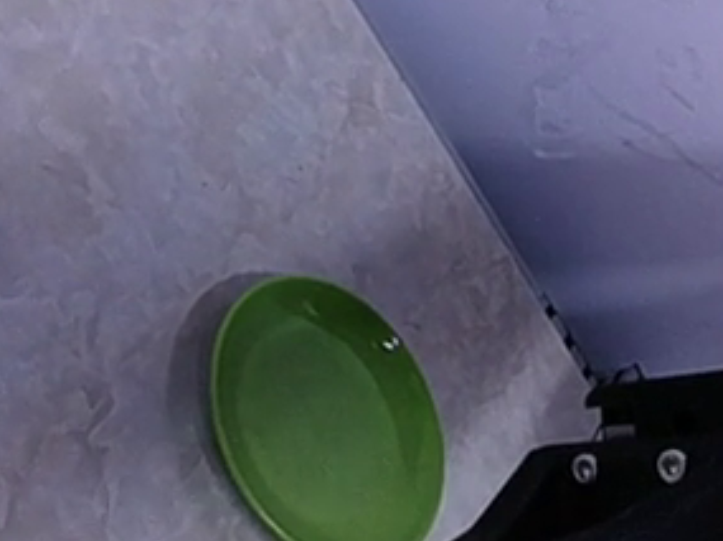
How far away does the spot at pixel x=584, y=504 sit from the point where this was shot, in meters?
0.167 m.
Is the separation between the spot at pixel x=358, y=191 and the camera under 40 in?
Yep.
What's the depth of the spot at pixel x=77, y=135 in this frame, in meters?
0.409 m.
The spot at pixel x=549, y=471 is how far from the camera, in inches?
6.9 in.
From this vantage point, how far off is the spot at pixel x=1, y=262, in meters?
0.352 m.
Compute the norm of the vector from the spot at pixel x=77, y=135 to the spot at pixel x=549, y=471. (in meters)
0.309 m.
